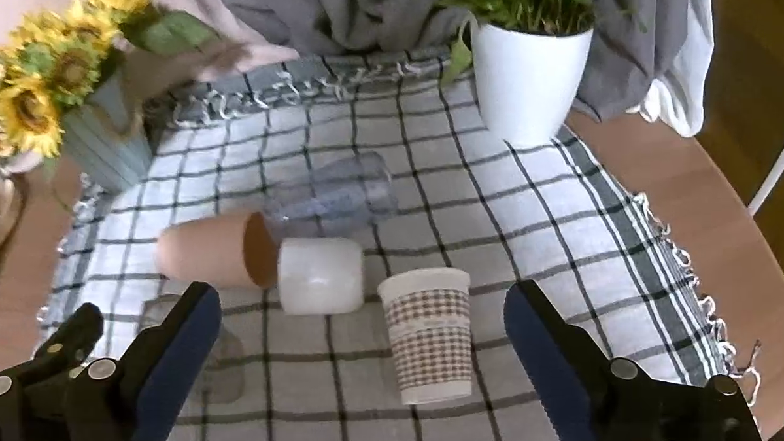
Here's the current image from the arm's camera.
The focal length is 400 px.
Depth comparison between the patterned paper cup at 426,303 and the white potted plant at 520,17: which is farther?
the white potted plant
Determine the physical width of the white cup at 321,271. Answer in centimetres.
Approximately 6.7 centimetres.
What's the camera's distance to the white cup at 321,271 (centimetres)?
Its depth is about 31.1 centimetres.
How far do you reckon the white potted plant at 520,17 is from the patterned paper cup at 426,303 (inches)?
Straight line: 12.2 inches.
